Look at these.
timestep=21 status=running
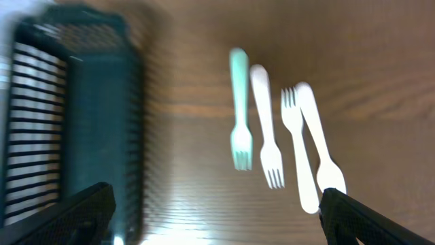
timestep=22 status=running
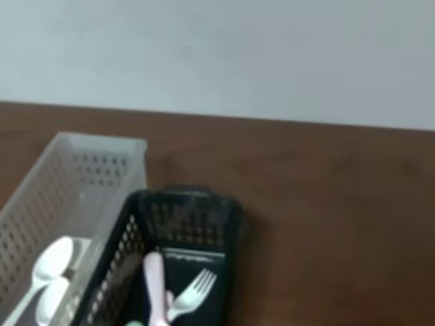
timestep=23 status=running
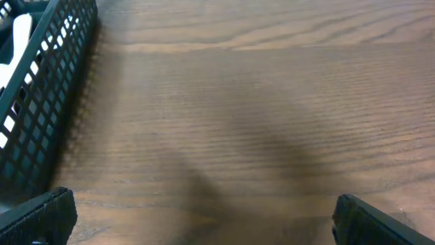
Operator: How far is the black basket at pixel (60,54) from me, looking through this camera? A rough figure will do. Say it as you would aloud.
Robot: Twenty-three centimetres
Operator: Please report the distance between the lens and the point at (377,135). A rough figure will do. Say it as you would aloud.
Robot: Twenty-four centimetres
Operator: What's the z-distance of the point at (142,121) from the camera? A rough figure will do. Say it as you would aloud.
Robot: Twenty-five centimetres
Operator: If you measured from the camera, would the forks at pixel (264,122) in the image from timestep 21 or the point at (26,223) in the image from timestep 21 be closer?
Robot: The point at (26,223) in the image from timestep 21
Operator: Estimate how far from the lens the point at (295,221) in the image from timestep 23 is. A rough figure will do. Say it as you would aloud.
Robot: Twenty centimetres
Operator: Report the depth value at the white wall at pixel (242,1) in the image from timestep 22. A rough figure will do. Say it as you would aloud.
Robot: Sixty-seven centimetres
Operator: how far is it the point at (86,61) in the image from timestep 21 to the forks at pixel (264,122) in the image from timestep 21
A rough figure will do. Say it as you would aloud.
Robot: Twenty-six centimetres
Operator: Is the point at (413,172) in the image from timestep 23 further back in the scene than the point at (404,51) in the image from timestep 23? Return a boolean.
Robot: False
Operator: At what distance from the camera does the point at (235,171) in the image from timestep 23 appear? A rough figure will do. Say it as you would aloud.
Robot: Twenty-two centimetres
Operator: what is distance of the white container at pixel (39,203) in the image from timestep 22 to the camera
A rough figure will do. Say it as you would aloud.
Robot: Sixty-three centimetres
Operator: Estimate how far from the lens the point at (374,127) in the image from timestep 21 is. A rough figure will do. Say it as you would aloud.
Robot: Twenty-nine centimetres
